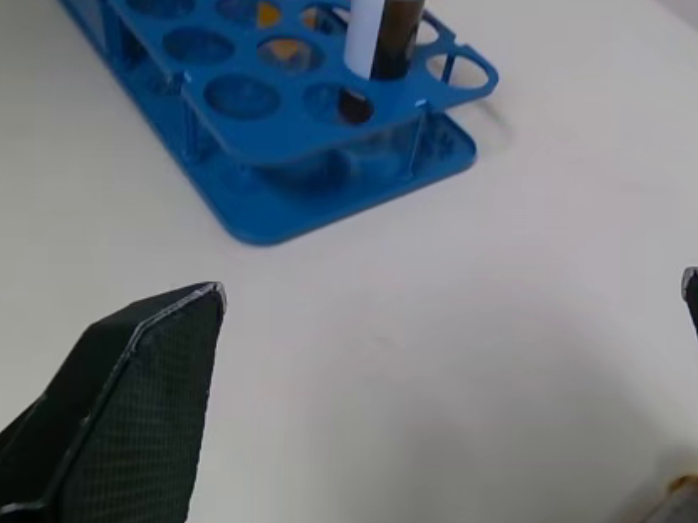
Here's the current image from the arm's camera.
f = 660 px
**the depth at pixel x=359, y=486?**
201 mm.

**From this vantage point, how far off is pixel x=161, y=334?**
80 mm.

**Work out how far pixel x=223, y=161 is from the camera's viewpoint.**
281 mm.

